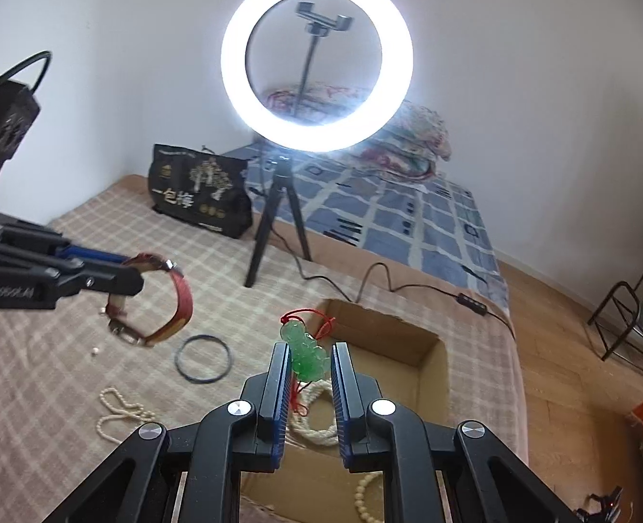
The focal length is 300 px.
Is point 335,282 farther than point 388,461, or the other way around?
point 335,282

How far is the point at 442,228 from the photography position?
2.805 feet

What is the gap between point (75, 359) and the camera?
0.255 metres

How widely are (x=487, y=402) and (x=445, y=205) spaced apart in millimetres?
882

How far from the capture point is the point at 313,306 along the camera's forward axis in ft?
1.432

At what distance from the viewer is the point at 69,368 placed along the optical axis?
9.55 inches

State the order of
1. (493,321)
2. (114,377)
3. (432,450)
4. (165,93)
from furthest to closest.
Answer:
(165,93)
(493,321)
(114,377)
(432,450)

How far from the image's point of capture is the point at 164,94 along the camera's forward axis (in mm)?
631

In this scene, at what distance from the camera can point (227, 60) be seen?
328 millimetres

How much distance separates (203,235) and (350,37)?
134.5cm

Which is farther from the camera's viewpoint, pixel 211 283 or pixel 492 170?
pixel 492 170

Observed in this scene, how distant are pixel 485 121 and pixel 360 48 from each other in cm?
73.3

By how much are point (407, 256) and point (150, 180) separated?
59.0cm

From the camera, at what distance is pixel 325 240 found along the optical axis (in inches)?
23.33

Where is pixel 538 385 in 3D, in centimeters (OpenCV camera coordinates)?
(80.6, 44.2, 79.5)

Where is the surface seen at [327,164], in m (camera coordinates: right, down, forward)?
(0.026, -0.376, 1.098)

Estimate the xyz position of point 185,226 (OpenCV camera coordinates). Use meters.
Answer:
(-0.268, -0.072, 0.535)

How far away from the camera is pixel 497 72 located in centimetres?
105.4

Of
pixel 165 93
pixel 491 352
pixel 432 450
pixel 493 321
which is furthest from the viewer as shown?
pixel 165 93

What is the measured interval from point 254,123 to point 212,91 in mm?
622

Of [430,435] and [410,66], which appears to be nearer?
[430,435]

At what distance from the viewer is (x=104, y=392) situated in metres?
0.239

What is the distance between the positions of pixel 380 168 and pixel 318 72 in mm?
735
